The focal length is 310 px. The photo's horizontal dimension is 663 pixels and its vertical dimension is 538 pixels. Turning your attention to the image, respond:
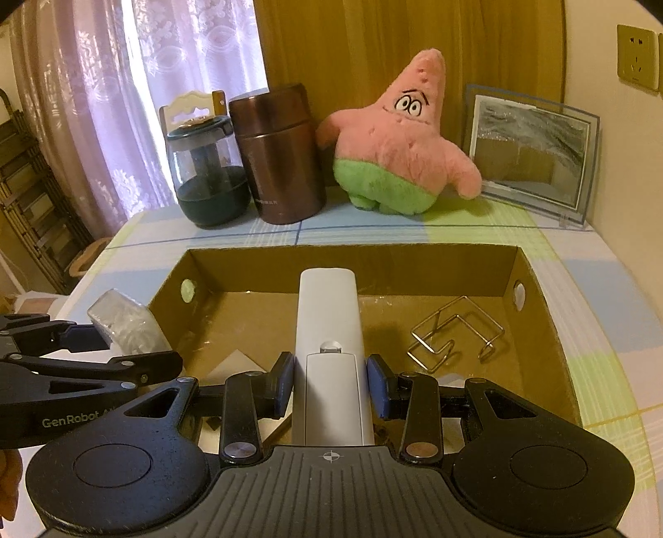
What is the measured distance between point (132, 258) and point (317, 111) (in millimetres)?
371

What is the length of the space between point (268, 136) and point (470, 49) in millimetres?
333

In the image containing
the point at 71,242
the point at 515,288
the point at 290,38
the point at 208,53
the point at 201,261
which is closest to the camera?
the point at 515,288

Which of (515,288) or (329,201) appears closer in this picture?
(515,288)

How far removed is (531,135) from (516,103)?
0.053 m

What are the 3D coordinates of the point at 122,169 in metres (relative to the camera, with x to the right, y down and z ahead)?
(-1.105, -0.624, 1.286)

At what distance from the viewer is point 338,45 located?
13.73 inches

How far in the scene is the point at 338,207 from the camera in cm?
45.0

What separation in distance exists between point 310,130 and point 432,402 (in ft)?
1.289

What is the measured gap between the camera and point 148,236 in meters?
0.471

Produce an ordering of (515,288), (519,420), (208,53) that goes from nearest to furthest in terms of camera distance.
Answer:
1. (519,420)
2. (515,288)
3. (208,53)

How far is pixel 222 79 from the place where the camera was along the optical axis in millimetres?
1034

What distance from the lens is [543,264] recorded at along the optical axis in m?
0.310

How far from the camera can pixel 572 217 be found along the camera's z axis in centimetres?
34.8

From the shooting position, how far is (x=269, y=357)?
0.878 feet

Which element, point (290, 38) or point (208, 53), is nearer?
point (290, 38)

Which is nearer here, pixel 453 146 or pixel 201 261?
pixel 201 261

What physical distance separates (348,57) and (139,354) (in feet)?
1.470

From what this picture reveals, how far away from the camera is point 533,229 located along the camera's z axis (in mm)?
362

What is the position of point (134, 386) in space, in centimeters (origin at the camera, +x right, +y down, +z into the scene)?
(-8.4, 4.3, 10.8)

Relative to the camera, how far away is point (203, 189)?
418 mm

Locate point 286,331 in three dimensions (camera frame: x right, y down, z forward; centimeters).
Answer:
(-4.1, 4.2, 28.8)

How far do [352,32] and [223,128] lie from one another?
23.3 centimetres
